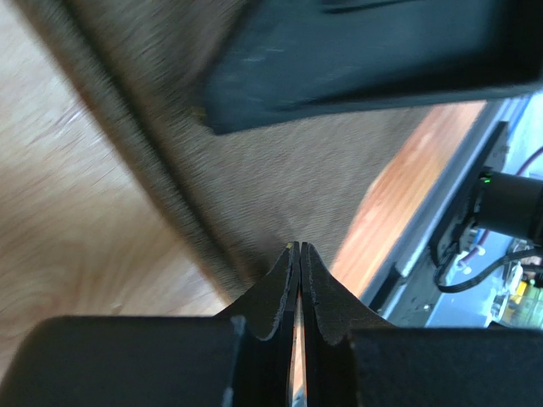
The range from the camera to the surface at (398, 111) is 22 centimeters.
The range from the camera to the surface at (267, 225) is 16 centimeters.
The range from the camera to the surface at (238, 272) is 15 centimeters.
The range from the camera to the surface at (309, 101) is 9 centimeters.
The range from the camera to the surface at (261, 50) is 8 centimeters.
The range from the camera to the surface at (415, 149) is 26 centimeters.
